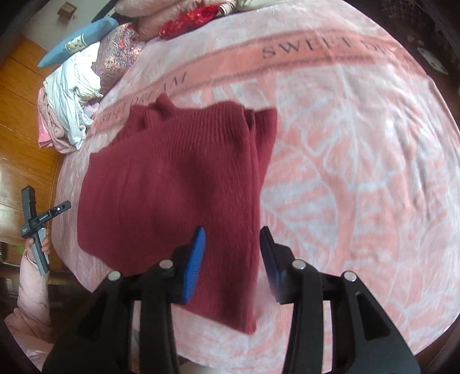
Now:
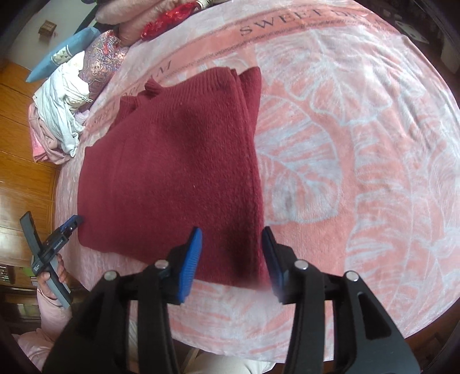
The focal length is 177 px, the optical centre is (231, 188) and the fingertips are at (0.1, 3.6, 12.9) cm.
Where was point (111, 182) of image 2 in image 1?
[114, 200]
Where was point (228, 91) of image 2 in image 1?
[240, 147]
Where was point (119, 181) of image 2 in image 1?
[122, 204]
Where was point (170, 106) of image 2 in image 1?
[179, 145]
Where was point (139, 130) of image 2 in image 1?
[146, 160]
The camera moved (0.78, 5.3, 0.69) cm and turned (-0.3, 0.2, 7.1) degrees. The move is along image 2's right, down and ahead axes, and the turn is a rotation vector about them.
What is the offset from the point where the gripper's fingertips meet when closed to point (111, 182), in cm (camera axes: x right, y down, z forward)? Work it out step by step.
In image 1: (114, 200)
Lens distortion: too large to triangulate
Depth by eye ≈ 24.8 cm
Right of the camera ≈ -20.5 cm
Down from the camera ≈ -1.1 cm
From the fingertips = (right, down, depth) − fingertips = (-20.5, -1.1, 24.8) − (0.1, 3.6, 12.9) = (-20.6, -4.7, 11.9) cm
Between the fingers? no
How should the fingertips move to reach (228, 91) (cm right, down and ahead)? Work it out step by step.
In image 1: (240, 147)
Lens distortion: too large to triangulate
Depth by eye ≈ 17.7 cm
Right of the camera ≈ -0.4 cm
Down from the camera ≈ -10.9 cm
From the fingertips = (right, down, depth) − fingertips = (-0.4, -10.9, 17.7) − (0.1, 3.6, 12.9) = (-0.5, -14.5, 4.8) cm
Between the fingers? no
